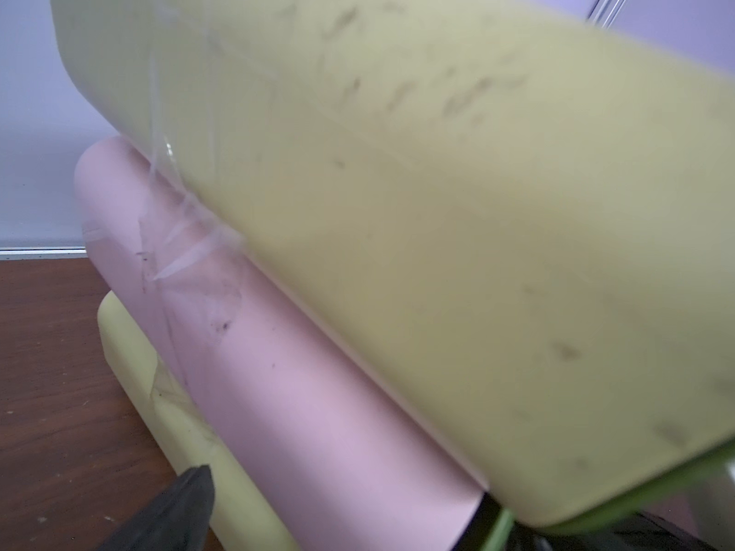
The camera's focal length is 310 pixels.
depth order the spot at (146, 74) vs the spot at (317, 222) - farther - the spot at (146, 74)
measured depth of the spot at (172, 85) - 80 mm
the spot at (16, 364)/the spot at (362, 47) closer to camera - the spot at (362, 47)
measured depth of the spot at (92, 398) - 189 mm
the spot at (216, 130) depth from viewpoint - 74 mm
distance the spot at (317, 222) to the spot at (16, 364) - 262 mm
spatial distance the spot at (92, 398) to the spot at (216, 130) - 213 mm
